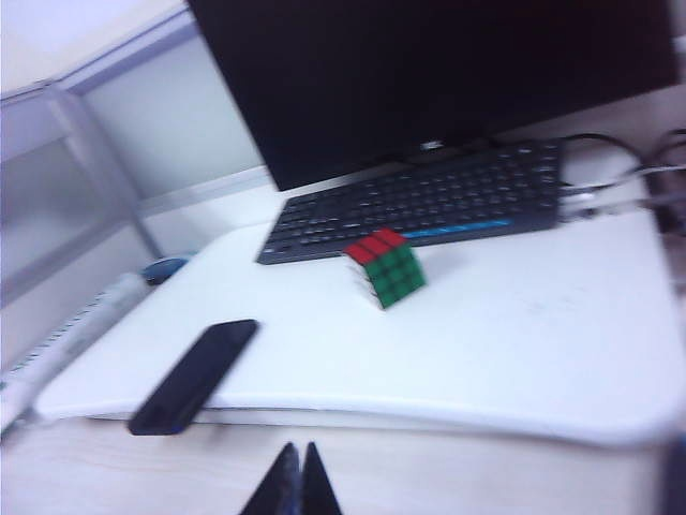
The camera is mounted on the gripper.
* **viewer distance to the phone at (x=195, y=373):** 52.2 centimetres
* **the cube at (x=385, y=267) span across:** 5.6 centimetres
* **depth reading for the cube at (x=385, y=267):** 49.1 centimetres
